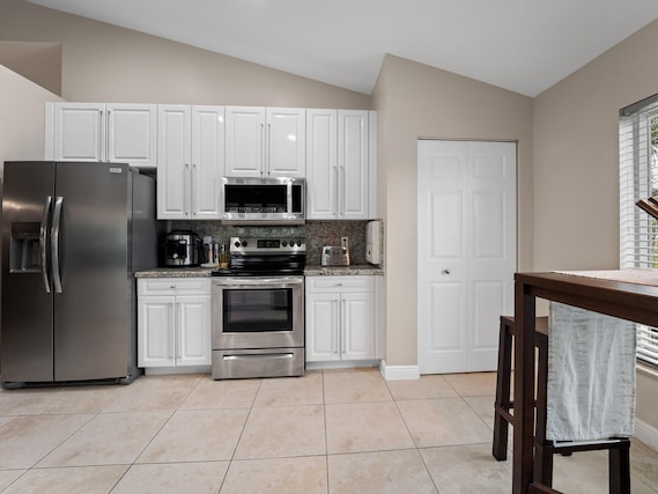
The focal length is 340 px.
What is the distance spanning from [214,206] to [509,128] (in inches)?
110

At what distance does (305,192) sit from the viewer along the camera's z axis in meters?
3.27

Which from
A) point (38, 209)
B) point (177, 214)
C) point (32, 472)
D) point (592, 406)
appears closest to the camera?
point (592, 406)

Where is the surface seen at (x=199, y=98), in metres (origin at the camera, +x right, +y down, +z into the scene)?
(-1.31, -1.51, 3.55)

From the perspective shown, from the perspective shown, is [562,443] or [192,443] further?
[192,443]

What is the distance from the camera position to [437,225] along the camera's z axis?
9.82ft

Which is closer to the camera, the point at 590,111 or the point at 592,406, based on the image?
the point at 592,406

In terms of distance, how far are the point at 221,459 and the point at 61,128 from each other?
3199 millimetres

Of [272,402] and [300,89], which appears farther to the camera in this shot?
[300,89]

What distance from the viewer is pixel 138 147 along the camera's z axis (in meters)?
3.26

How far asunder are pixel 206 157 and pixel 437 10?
7.47 feet

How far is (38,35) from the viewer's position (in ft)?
11.5

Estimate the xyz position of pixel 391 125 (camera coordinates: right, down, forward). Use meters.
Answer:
(0.54, -1.04, 2.91)

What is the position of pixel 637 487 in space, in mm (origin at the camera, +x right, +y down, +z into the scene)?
(1507, 1173, 1595)

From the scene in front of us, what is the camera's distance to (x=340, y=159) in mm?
3309

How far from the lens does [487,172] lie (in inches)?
118

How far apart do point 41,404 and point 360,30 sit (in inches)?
145

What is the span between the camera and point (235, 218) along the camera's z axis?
3.17 metres

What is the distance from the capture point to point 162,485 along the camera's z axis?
171 centimetres

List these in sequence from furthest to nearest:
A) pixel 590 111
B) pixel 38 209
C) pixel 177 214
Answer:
pixel 177 214, pixel 38 209, pixel 590 111

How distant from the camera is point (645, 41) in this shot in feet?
6.32

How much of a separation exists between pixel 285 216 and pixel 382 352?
152cm

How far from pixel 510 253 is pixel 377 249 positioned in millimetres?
1202
